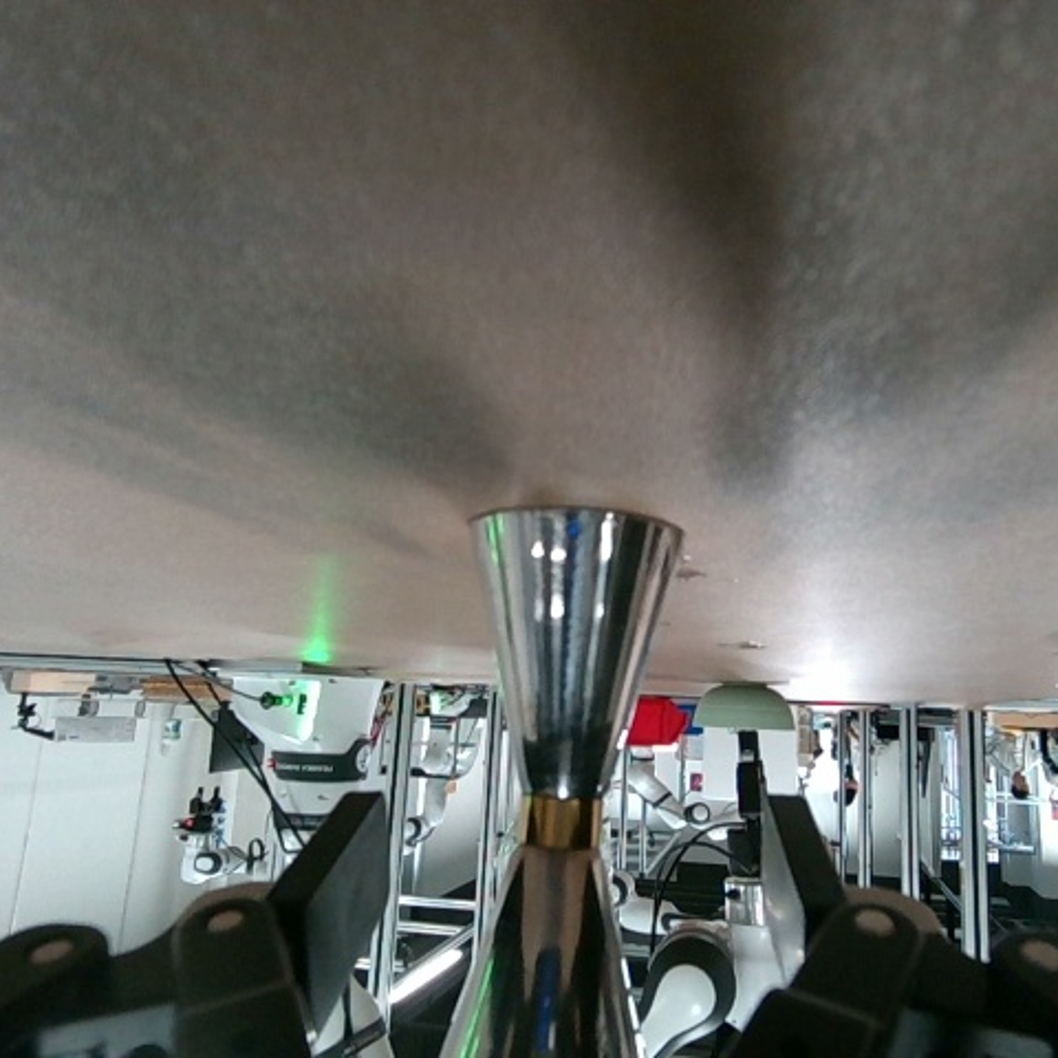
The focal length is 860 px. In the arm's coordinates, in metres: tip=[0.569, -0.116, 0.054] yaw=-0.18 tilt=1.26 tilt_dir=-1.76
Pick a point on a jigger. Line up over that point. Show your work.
Jigger: pixel (571, 662)
Going straight down, the gripper lands at: (582, 547)
Error right in the image: about 0.000 m
Error up in the image: about 0.021 m (measured parallel to the ground, though from here the point appears below the landing spot)
Image right, in the arm's axes = (cos(yaw), sin(yaw)) = (cos(-0.18), sin(-0.18)) = (0.984, -0.179)
Image up, in the arm's axes = (-sin(yaw), cos(yaw)) = (0.179, 0.984)
Move = error right * image right + error up * image up = 0.000 * (0.984, -0.179) + 0.021 * (0.179, 0.984) = (0.004, 0.021) m
Target = tip + move = (0.569, -0.116) + (0.004, 0.021) = (0.573, -0.095) m
Distance to move = sqrt(0.004^2 + 0.021^2) = 0.021 m
Lined up before moving (within 0.02 m)? 0.021 >= 0.02, so no
